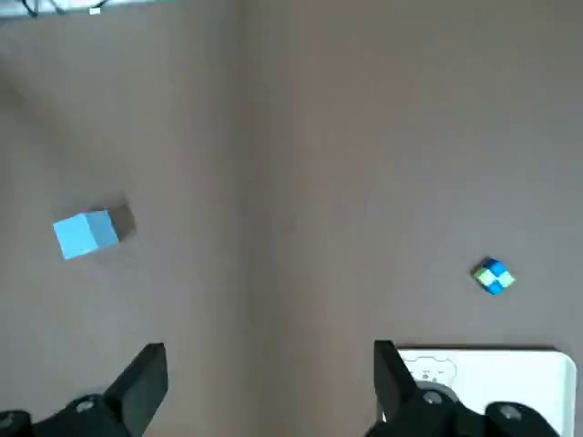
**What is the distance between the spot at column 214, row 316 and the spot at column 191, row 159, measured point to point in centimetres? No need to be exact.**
27 cm

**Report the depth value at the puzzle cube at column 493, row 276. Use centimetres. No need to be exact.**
55 cm

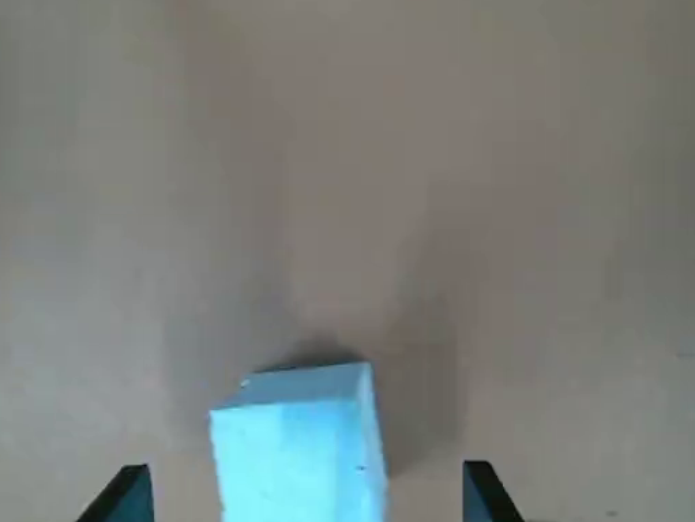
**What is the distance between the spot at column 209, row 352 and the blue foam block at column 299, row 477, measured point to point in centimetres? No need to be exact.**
9 cm

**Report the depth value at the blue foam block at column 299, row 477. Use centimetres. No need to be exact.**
19 cm

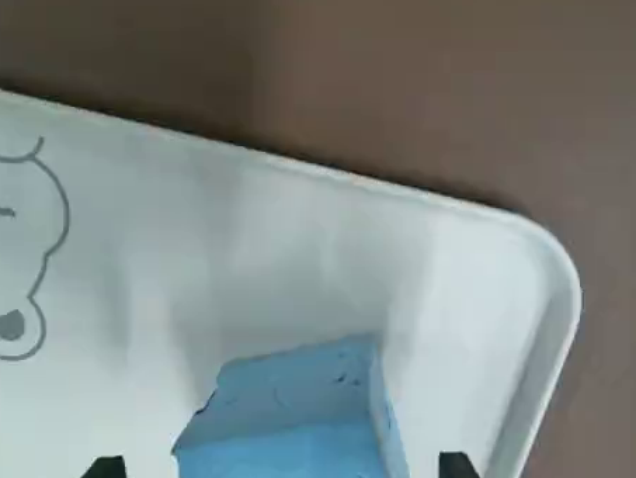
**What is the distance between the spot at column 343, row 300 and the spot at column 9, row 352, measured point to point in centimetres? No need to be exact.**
13 cm

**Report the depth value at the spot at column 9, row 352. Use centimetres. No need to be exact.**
21 cm

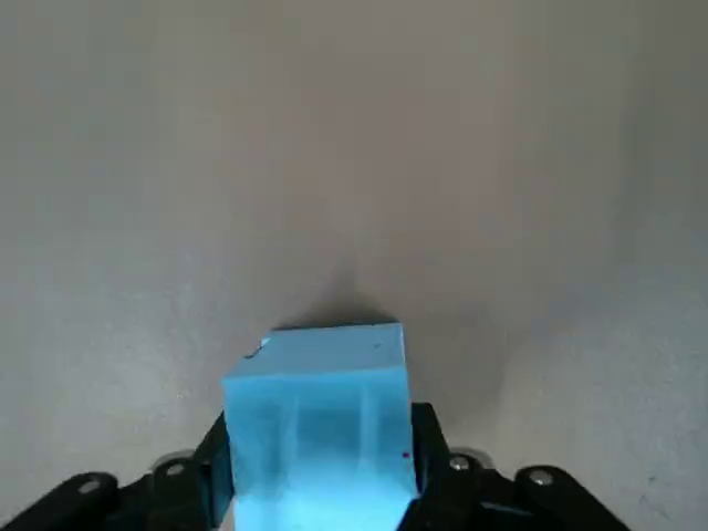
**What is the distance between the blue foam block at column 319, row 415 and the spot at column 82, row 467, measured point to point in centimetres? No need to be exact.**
15 cm

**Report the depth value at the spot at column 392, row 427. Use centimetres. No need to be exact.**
13 cm

